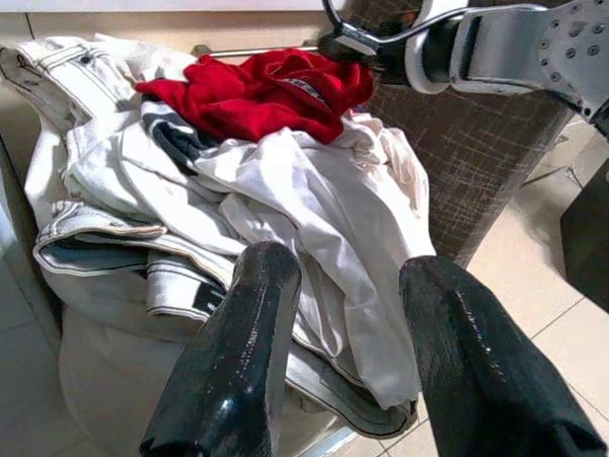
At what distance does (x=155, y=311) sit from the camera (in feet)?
0.883

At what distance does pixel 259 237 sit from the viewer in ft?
1.048

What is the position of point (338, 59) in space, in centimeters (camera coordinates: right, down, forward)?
(3.1, -15.3, 36.8)

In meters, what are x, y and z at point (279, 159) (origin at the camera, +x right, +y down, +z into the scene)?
(-0.020, -0.054, 0.326)

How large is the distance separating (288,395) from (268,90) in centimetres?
28.6

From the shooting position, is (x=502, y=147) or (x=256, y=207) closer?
(x=256, y=207)

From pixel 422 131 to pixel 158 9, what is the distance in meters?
0.372

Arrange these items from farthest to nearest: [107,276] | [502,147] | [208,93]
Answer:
[502,147] → [208,93] → [107,276]

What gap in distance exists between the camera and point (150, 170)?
0.322 metres

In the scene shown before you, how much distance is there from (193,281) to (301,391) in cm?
12.5

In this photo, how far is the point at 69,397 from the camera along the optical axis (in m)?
0.418

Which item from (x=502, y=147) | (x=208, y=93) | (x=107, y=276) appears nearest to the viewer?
(x=107, y=276)

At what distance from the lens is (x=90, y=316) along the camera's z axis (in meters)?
0.336

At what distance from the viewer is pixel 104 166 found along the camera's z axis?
31.6 cm

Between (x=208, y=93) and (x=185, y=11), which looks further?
(x=185, y=11)

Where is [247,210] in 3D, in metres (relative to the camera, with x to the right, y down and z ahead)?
(-0.044, -0.014, 0.320)

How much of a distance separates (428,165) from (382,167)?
14.8cm

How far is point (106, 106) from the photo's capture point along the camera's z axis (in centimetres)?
39.0

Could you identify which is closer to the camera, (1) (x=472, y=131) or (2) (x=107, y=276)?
(2) (x=107, y=276)

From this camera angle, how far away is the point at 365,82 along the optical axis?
395 millimetres

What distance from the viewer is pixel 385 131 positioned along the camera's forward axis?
476mm

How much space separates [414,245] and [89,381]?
1.048ft

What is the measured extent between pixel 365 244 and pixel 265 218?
3.22 inches
